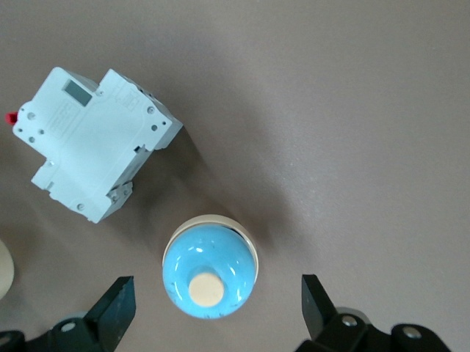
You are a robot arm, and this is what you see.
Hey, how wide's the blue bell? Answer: 2.3 inches.
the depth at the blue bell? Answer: 6.3 inches.
